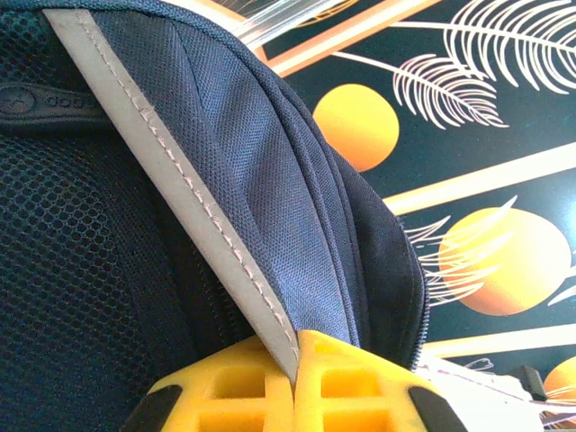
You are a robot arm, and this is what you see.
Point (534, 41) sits 589 millimetres from the camera.
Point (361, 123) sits 718 millimetres from the camera.
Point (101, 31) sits 84 millimetres from the camera.
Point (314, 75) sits 718 millimetres from the camera.
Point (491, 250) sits 706 millimetres from the camera.
